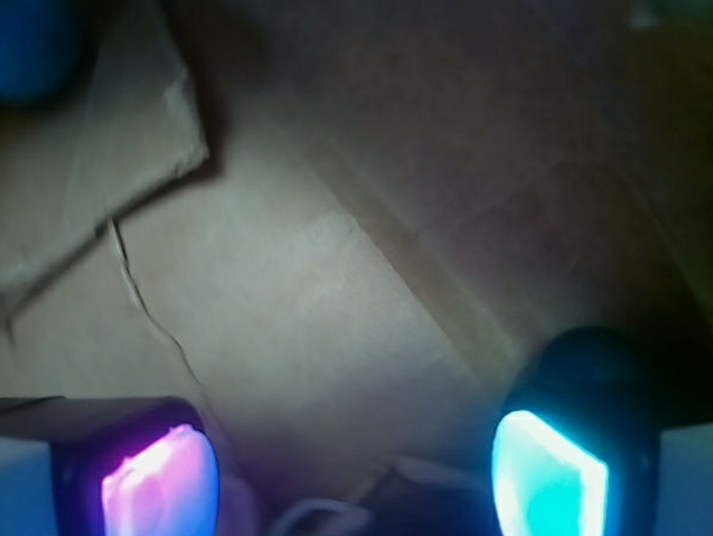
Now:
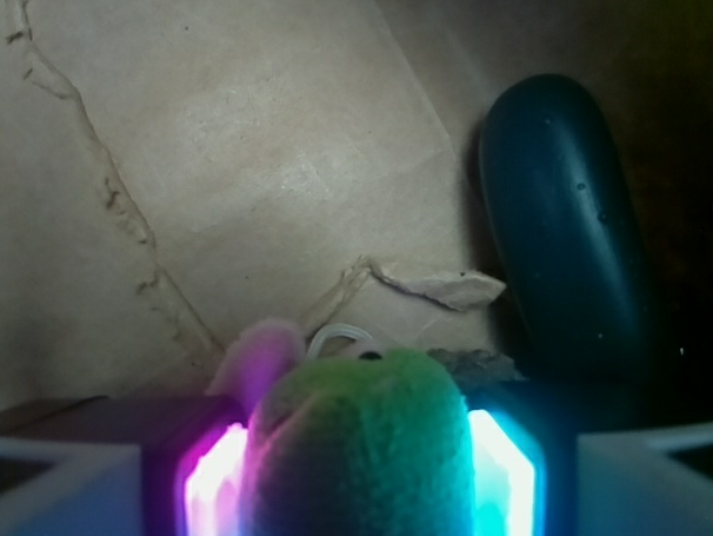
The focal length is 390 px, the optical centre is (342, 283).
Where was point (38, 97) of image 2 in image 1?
[157, 350]
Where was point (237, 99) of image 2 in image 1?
[285, 339]
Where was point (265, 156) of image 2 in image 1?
[308, 376]
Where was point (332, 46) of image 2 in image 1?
[348, 289]
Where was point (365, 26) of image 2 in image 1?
[370, 269]
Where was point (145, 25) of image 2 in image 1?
[220, 295]
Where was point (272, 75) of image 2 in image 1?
[307, 318]
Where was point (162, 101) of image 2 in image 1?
[236, 347]
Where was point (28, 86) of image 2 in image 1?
[150, 343]
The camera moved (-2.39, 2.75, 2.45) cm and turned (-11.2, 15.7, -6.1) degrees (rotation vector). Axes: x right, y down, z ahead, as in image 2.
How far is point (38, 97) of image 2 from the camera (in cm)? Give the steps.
In image 1: (157, 350)
Lens distortion: too large to triangulate
Depth ≈ 6.8 cm
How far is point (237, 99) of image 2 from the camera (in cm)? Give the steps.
In image 1: (285, 339)
Lens distortion: small
Without the rotation = (285, 339) rotated by (11.2, -15.7, 6.1) degrees = (167, 251)
Parallax in y = 251 − 99 = 152 px
Pixels from centre = 251 − 283 = -32 px
Depth = (focal length × move down − pixels from centre × move ahead) ÷ parallax = (390 × 2.75 − (-32) × 2.45) ÷ 152 = (1072.5 − (-78.4)) ÷ 152 = 1150.9 ÷ 152 = 7.6 cm
